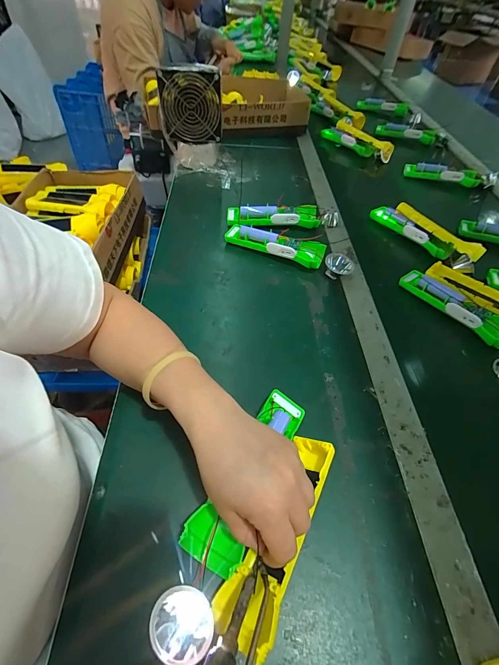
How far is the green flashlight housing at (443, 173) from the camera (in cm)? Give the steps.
Opposite edges: (403, 167), (483, 181)
True size ≈ 19.0 cm
Size in pixels = sqrt((483 - 403)^2 + (181 - 167)^2) = 81 px
Focal length ≈ 310 px
Depth = focal length * true size / size in pixels = 310 * 19.0 / 81 = 72.7 cm
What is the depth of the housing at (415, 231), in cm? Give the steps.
Opposite edges: (373, 209), (450, 255)
True size ≈ 16.6 cm
Size in pixels = sqrt((450 - 373)^2 + (255 - 209)^2) = 90 px
Depth = focal length * true size / size in pixels = 310 * 16.6 / 90 = 57.2 cm
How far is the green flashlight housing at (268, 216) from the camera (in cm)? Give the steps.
Opposite edges: (226, 217), (319, 218)
True size ≈ 16.9 cm
Size in pixels = sqrt((319 - 226)^2 + (218 - 217)^2) = 93 px
Depth = focal length * true size / size in pixels = 310 * 16.9 / 93 = 56.3 cm
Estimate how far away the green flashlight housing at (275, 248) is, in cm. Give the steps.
Opposite edges: (224, 235), (324, 257)
True size ≈ 16.9 cm
Size in pixels = sqrt((324 - 224)^2 + (257 - 235)^2) = 102 px
Depth = focal length * true size / size in pixels = 310 * 16.9 / 102 = 51.4 cm
